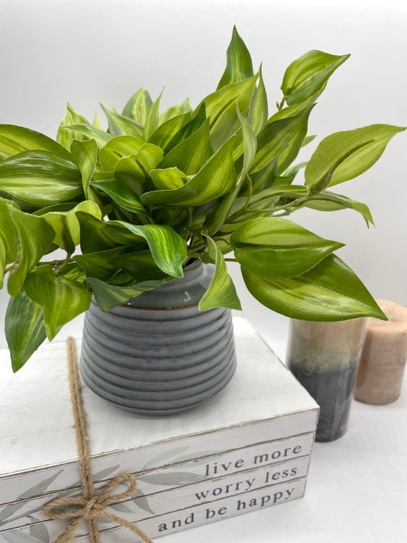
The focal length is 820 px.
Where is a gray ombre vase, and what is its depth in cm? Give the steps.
Position in the image: (159, 347)
Endpoints: (83, 378), (230, 318)
Apparent span = √((230 - 83)² + (378 - 318)²) = 159 px
Actual span ≈ 11.8 cm
Depth = focal length · actual span / apparent span = 820 · 11.8 / 159 = 60.9 cm
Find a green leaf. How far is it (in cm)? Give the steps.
Position in the image: (317, 294)
Endpoints: (247, 286), (375, 302)
Apparent span = √((375 - 247)² + (302 - 286)²) = 129 px
Actual span ≈ 8.6 cm
Depth = focal length · actual span / apparent span = 820 · 8.6 / 129 = 54.7 cm
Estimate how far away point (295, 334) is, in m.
0.74
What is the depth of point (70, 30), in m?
0.79
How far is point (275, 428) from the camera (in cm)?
64.5
